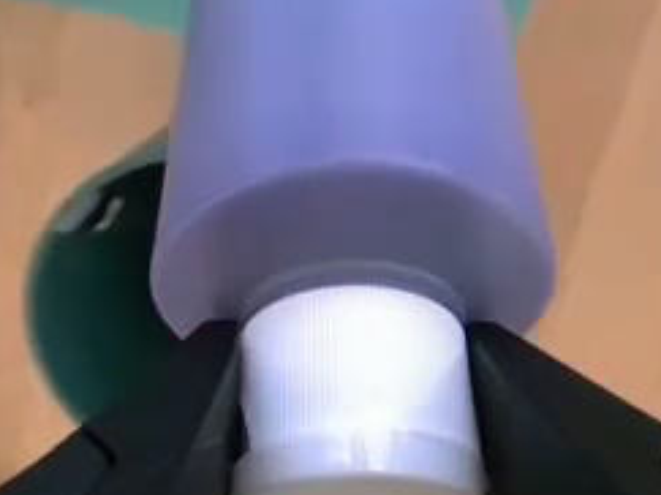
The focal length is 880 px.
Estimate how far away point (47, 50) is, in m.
0.304
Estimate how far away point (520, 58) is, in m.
0.287
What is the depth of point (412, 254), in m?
0.100
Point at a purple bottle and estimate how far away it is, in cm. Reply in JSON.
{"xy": [354, 237], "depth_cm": 10.0}
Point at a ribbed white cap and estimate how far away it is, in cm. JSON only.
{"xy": [360, 471], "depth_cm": 8.3}
